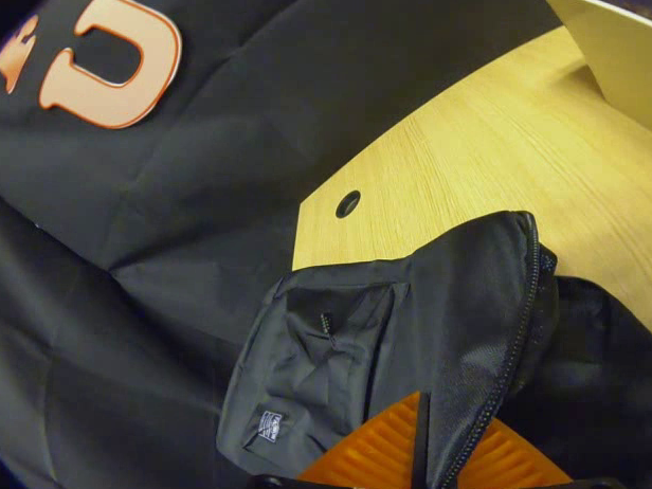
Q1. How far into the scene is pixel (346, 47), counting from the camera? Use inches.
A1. about 18.7 in

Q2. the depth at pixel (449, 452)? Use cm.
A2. about 8.4 cm

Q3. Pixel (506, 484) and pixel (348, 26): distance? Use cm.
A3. about 60.5 cm

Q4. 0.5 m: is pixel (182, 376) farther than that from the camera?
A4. yes

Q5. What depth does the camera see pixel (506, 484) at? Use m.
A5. about 0.062 m

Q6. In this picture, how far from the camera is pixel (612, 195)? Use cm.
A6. about 23.0 cm

